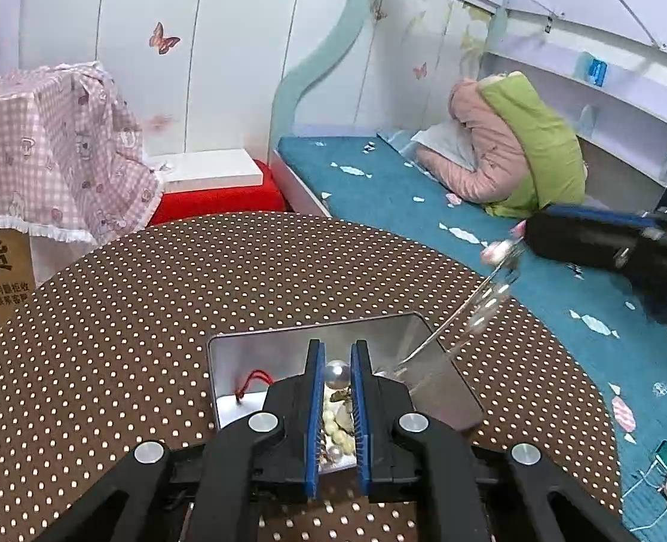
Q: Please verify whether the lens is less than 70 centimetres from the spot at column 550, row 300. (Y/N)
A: N
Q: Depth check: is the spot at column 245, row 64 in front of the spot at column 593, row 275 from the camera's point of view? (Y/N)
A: N
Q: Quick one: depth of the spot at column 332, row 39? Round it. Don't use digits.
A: one hundred thirty-seven centimetres
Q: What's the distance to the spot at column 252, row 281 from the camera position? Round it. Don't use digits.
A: thirty-six centimetres
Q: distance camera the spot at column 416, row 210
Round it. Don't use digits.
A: one hundred twenty-one centimetres
